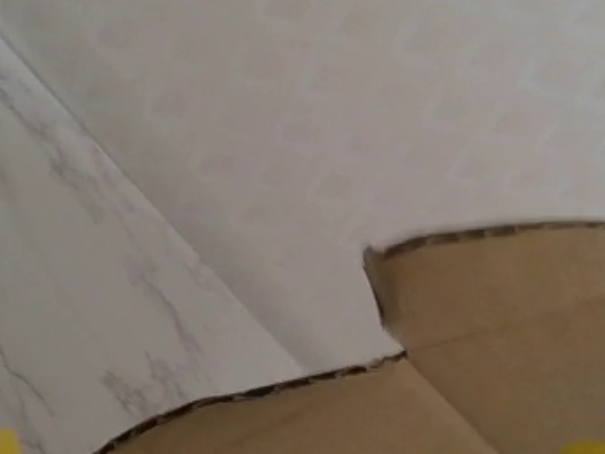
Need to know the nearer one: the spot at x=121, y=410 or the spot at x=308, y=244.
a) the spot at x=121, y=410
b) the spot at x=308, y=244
a
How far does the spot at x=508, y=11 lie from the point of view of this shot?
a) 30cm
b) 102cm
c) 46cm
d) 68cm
c
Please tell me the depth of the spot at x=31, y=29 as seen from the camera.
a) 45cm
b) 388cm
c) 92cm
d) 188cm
a
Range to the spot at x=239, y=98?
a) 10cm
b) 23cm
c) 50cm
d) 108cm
c
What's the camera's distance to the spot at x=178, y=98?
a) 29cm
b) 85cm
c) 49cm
c
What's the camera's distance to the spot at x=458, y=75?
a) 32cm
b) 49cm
b
